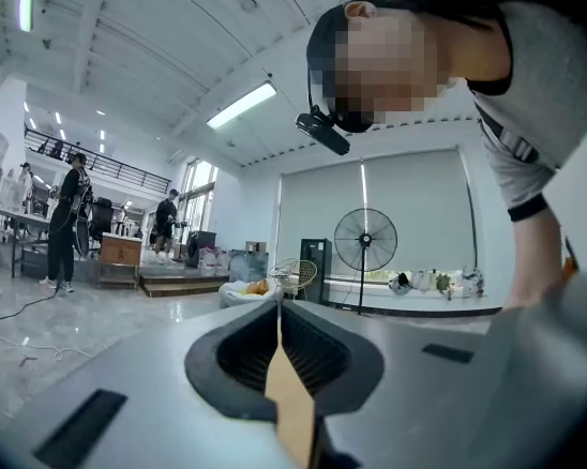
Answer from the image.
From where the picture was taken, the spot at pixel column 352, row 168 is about 9 ft away.
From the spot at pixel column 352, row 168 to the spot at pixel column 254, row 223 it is 8 ft.
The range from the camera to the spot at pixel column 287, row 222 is 11 ft.
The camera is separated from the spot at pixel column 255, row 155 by 11 ft.
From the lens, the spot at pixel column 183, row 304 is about 6 ft away.
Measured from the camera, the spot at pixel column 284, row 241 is 11 ft away.
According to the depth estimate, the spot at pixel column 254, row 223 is 11 ft from the camera.
